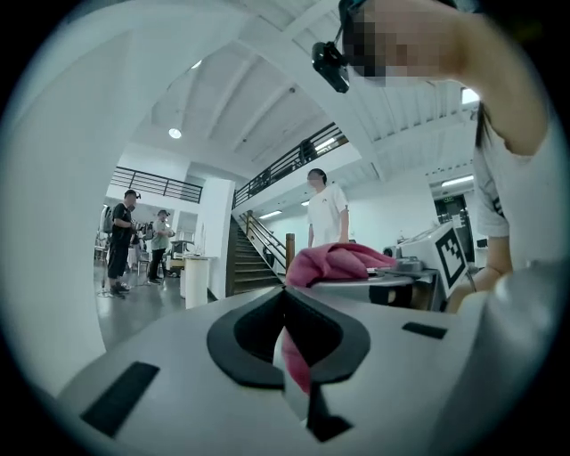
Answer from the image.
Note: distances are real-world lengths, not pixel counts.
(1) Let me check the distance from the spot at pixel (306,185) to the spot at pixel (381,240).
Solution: 204.4 centimeters
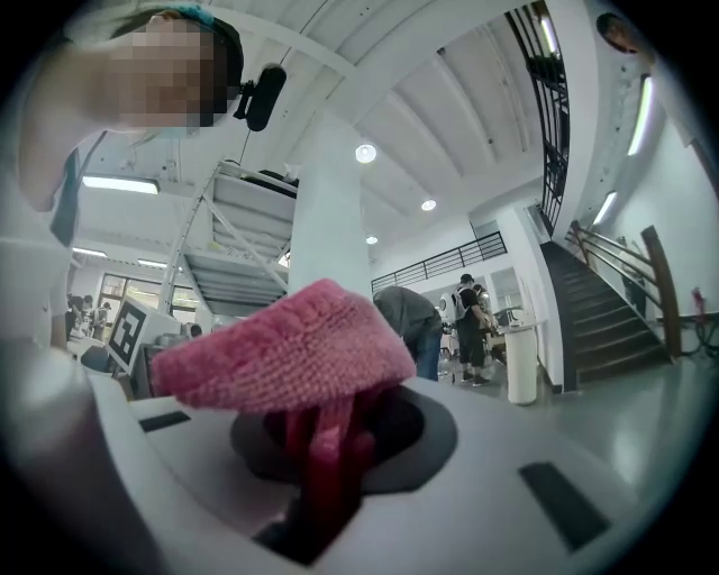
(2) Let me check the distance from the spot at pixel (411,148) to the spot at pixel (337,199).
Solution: 515.8 centimeters
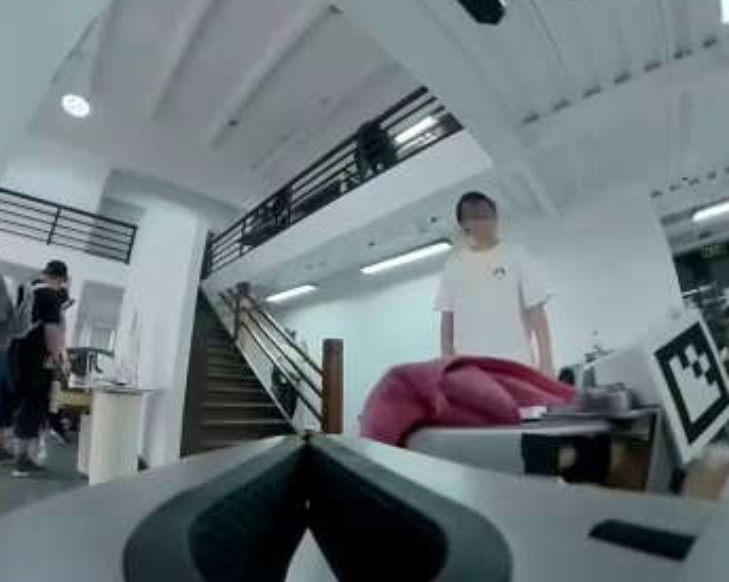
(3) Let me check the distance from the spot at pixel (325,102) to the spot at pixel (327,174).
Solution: 222.3 centimeters
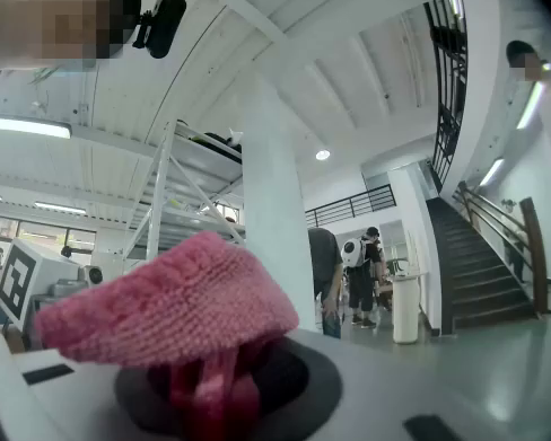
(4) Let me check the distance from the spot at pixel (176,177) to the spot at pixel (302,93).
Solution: 501.9 centimeters
